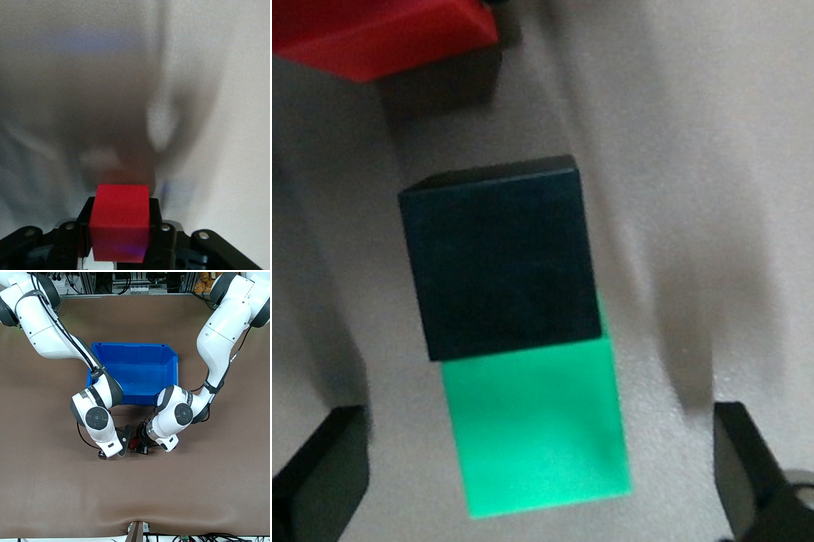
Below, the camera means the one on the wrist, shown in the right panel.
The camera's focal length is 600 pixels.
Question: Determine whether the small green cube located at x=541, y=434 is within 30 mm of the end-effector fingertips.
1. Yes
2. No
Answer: 2.

